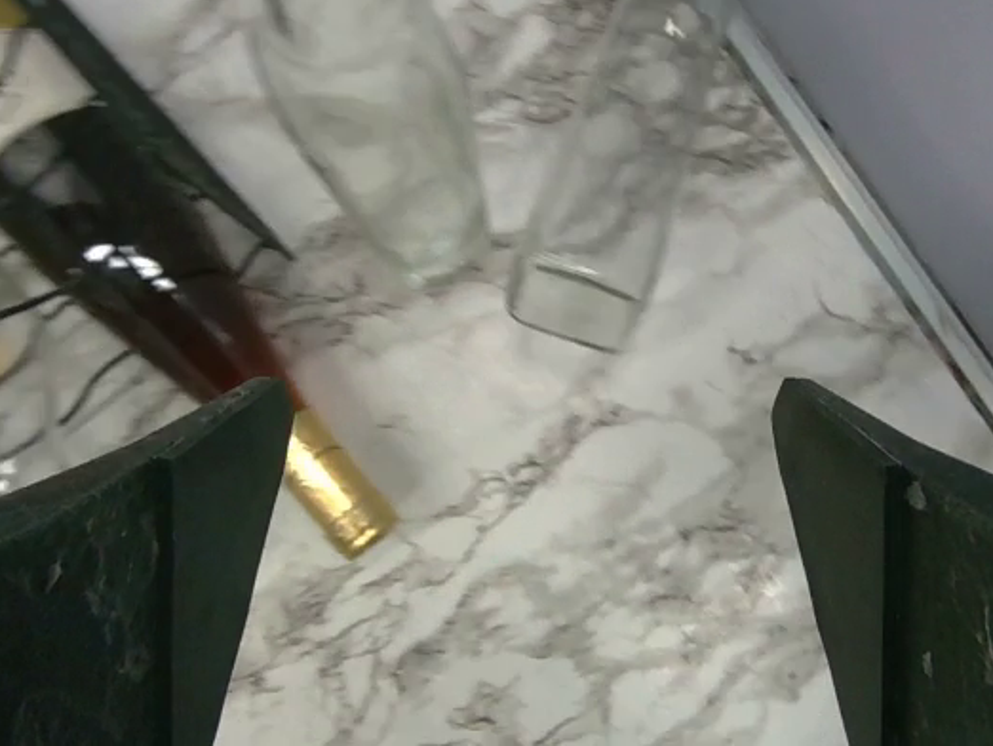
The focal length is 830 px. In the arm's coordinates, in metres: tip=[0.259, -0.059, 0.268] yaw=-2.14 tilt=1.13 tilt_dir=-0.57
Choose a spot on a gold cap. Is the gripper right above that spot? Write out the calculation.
Gold cap: at (333, 490)
Where the gripper would land: (549, 469)
Offset right in the image ~ -0.088 m
Offset up in the image ~ -0.010 m
Image right, in the arm's axes = (cos(yaw), sin(yaw)) = (cos(-2.14), sin(-2.14)) = (-0.539, -0.842)
Image up, in the arm's axes = (-sin(yaw), cos(yaw)) = (0.842, -0.539)
Move = offset right * image right + offset up * image up = -0.088 * (-0.539, -0.842) + (-0.010) * (0.842, -0.539) = (0.039, 0.079) m
New position = tip + move = (0.259, -0.059) + (0.039, 0.079) = (0.298, 0.020) m
Distance to move = sqrt(0.039**2 + 0.079**2) = 0.088 m
Lined up (within 0.02 m)? 0.088 >= 0.02, so no
